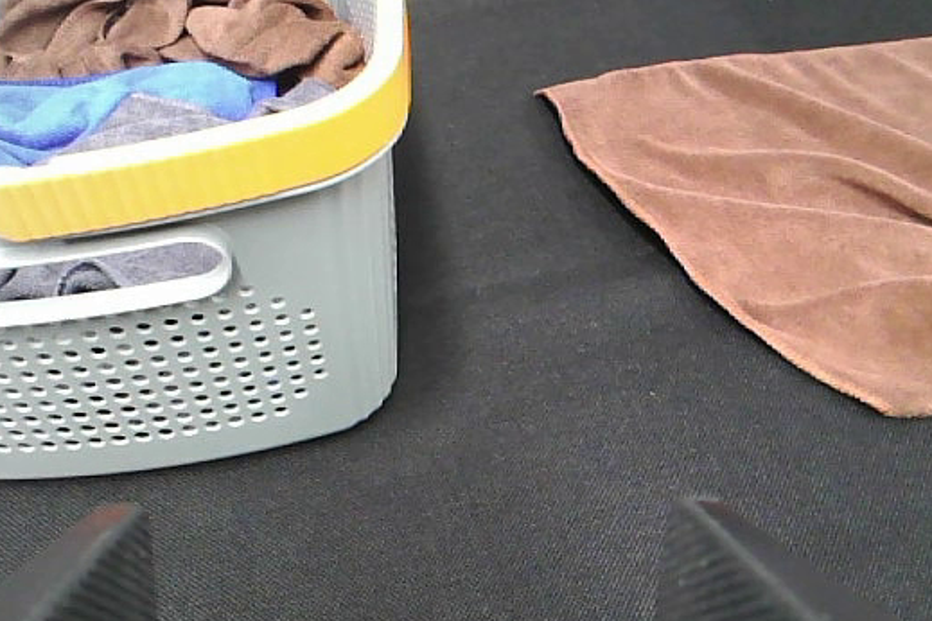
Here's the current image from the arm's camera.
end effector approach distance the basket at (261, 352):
8.9 inches
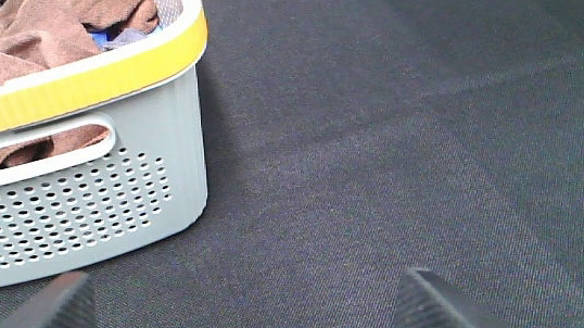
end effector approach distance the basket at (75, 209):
8.8 inches
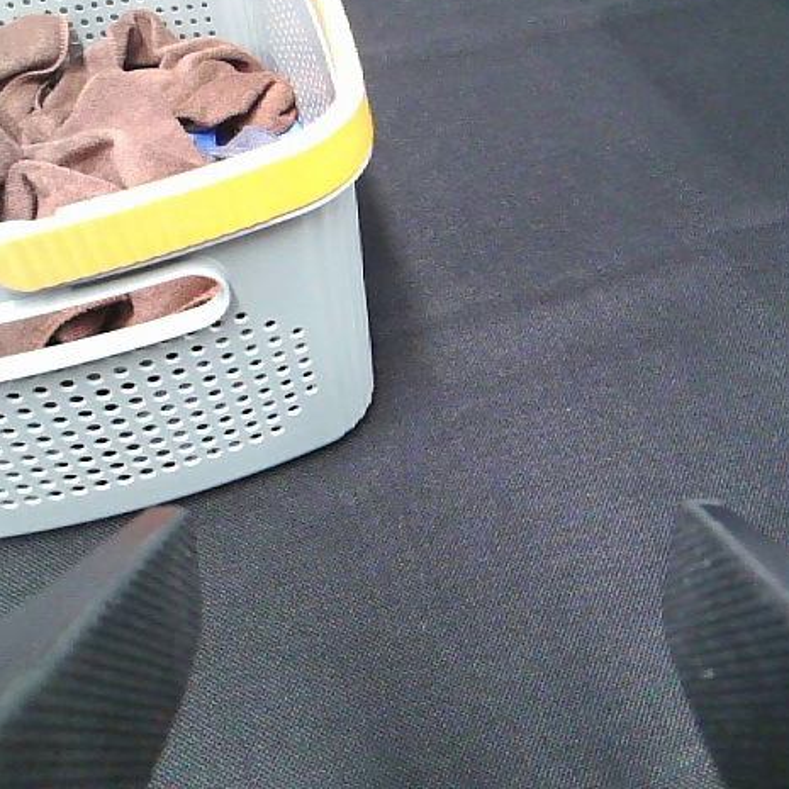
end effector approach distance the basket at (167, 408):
8.8 inches
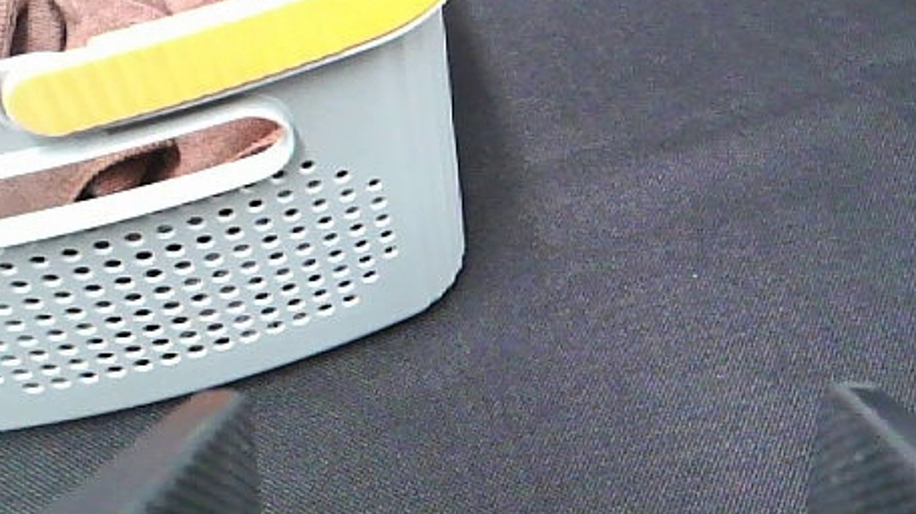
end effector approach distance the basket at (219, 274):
8.8 inches
